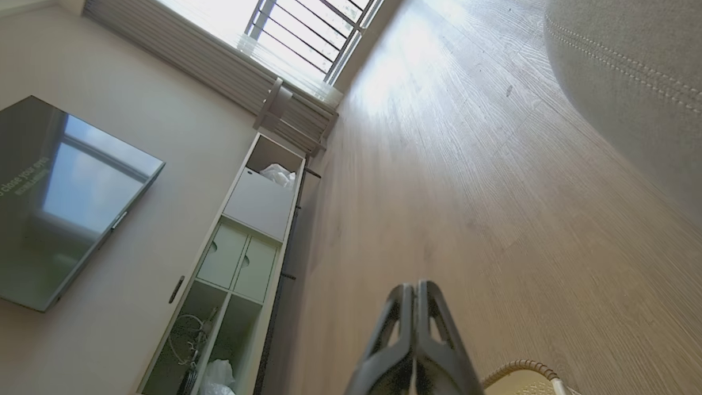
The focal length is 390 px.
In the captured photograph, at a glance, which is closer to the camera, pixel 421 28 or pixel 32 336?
pixel 32 336

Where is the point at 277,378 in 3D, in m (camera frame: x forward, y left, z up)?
(1.687, 0.311, -0.777)

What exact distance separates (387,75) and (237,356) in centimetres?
181.0

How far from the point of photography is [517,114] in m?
0.972

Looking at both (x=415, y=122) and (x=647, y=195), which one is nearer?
(x=647, y=195)

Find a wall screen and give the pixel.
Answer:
[24, 198]

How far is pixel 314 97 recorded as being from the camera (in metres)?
3.384

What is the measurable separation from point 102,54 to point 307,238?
6.873ft

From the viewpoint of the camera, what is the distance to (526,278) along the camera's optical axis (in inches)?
26.70

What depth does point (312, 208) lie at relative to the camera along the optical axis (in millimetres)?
2661

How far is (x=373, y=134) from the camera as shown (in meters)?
2.169

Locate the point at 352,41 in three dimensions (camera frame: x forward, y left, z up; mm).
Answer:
(3576, -25, 1344)

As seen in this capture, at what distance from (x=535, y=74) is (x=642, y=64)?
0.840 m

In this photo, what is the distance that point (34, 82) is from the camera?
8.429 feet

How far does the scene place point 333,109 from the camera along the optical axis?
3457mm

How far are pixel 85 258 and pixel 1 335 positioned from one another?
38.5cm

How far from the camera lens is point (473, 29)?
1535mm

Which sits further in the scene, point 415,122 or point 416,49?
point 416,49
